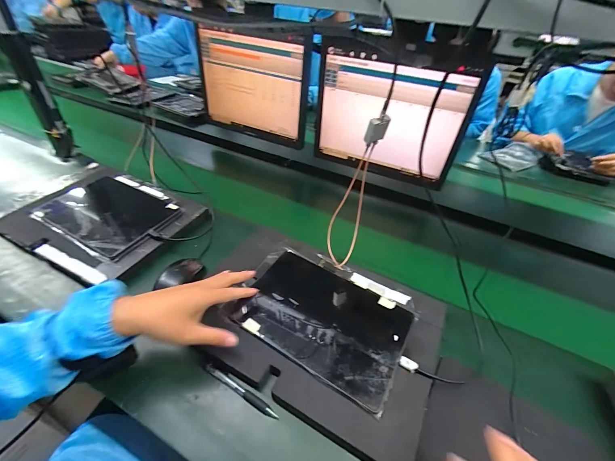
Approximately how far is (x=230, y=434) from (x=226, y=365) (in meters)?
0.082

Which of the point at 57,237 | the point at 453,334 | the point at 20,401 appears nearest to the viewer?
the point at 20,401

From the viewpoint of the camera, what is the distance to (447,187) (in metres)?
0.925

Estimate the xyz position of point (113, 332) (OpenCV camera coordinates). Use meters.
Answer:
(-0.227, 0.120, 0.333)

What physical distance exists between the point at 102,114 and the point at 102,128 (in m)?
0.096

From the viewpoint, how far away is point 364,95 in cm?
65.6

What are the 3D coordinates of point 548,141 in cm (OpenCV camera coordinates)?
(79.4, -29.3, 93.8)

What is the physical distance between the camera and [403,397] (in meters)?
0.374

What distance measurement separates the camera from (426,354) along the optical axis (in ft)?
1.367

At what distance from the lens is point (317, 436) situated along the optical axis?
0.362 meters

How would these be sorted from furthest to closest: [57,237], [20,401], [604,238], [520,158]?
1. [520,158]
2. [604,238]
3. [57,237]
4. [20,401]

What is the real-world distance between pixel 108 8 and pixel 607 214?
2347 millimetres

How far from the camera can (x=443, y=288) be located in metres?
0.585

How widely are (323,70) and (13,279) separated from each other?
2.466ft

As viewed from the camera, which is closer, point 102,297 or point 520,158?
point 102,297

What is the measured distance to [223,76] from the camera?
0.818 metres

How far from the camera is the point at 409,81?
60.8 centimetres

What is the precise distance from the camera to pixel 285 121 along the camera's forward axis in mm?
801

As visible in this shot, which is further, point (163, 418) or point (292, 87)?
point (292, 87)

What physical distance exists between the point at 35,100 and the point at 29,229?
14.05 inches

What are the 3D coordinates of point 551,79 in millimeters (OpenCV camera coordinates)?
(850, -527, 989)

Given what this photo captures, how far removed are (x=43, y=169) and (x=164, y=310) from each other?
75.2 centimetres

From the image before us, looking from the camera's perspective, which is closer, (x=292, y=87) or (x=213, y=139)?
(x=292, y=87)
